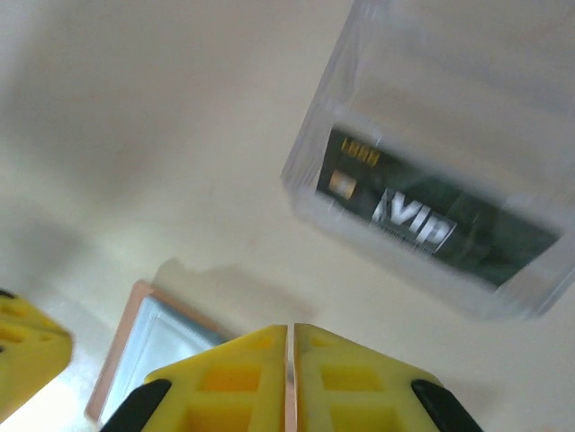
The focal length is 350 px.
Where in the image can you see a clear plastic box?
[360, 54]

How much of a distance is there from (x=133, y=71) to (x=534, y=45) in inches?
8.35

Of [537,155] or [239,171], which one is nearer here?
[537,155]

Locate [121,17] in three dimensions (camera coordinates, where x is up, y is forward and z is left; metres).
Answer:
(0.124, 0.218, 0.104)

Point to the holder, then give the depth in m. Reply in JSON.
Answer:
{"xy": [135, 351], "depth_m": 0.212}

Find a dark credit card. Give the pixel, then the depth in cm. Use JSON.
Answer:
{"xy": [432, 216], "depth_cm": 13.5}

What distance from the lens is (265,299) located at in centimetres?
19.4

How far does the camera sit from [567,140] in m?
0.148

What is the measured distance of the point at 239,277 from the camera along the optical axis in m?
0.199

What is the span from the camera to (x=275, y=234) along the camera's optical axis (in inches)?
7.50

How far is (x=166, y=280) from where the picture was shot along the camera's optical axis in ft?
0.703

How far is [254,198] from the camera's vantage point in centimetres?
19.4

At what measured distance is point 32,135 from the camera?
0.809ft

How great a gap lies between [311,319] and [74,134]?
0.642ft

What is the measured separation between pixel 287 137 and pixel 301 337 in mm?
126

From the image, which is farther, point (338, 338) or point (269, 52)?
point (269, 52)

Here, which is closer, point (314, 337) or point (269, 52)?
point (314, 337)

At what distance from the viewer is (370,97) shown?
17.2cm

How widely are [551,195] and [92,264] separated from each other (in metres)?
0.260

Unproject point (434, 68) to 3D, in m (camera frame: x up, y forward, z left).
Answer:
(0.068, 0.163, -0.068)
